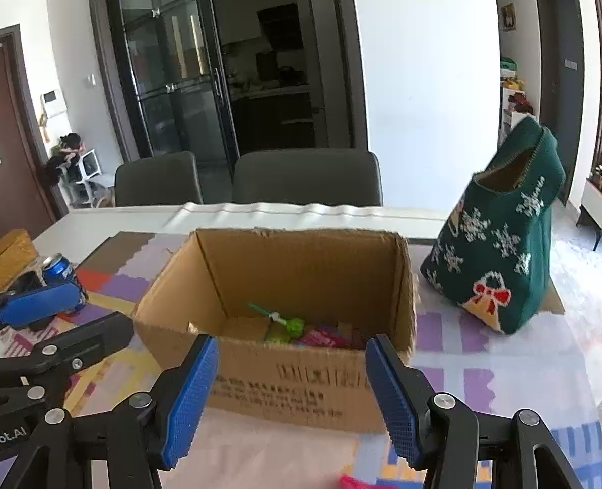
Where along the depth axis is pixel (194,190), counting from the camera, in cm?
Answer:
approx. 91.4 centimeters
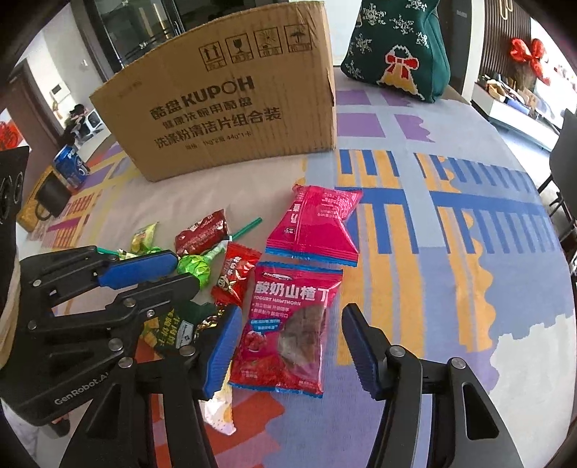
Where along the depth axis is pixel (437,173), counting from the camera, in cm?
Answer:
approx. 17.5 centimeters
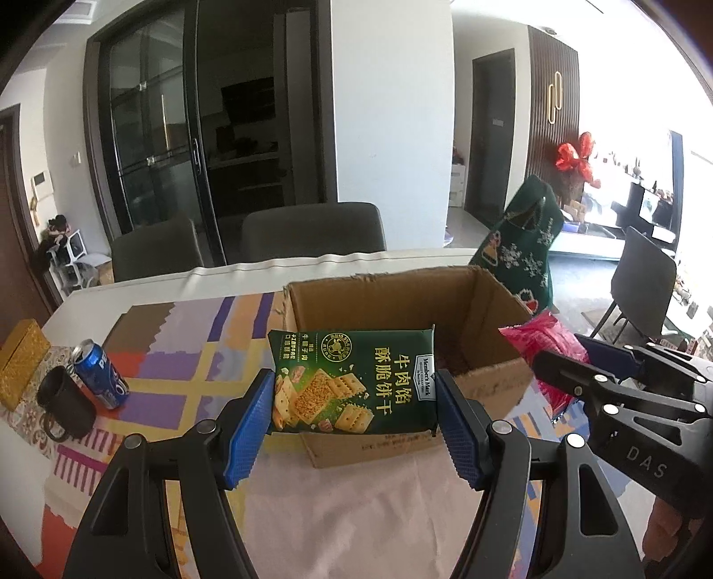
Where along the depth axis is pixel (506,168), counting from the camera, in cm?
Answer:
approx. 235.1 centimeters
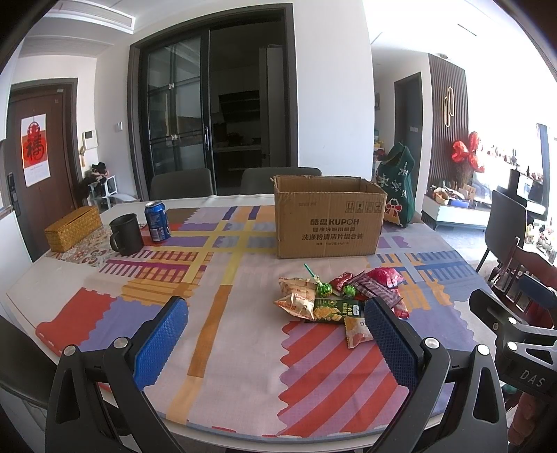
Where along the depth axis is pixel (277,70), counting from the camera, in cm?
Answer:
approx. 135.3 centimeters
